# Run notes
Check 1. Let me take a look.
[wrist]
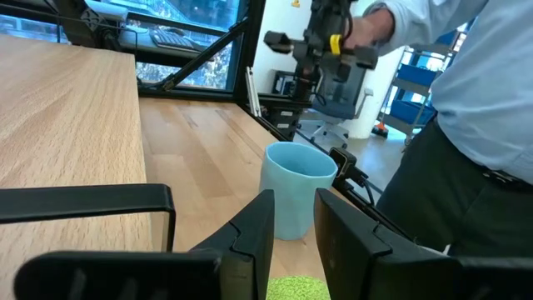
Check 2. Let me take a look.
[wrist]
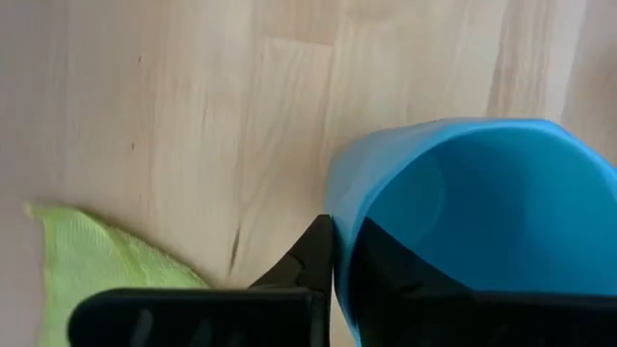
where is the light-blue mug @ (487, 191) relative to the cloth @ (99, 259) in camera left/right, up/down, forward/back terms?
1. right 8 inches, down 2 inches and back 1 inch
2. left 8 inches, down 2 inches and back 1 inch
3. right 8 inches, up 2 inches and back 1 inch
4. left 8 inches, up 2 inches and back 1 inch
3
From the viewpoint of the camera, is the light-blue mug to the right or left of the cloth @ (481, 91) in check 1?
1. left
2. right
1
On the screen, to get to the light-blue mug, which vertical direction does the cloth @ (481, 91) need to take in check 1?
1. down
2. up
1
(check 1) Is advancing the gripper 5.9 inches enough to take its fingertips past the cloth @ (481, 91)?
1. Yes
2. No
2
